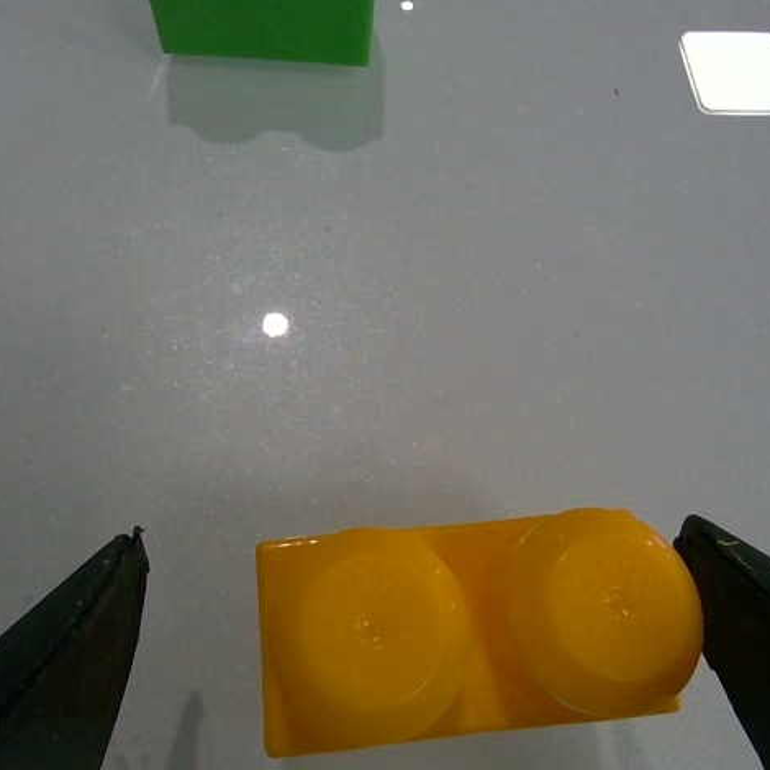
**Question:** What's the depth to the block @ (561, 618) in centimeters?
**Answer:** 8.2 cm.

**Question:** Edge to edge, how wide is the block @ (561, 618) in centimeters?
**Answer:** 2.8 cm.

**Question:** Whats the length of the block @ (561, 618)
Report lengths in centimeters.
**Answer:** 5.7 cm.

